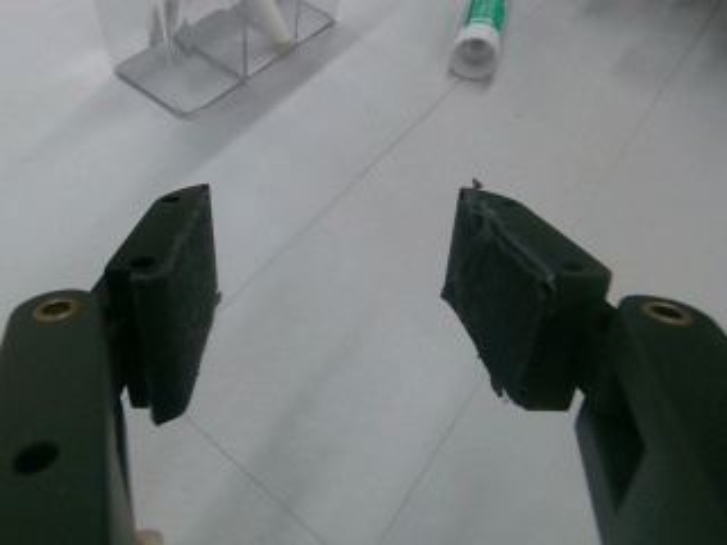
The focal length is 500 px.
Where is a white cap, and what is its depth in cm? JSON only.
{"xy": [478, 39], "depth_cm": 25.8}
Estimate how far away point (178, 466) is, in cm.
15.8
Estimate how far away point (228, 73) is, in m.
0.26
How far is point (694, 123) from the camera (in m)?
0.27
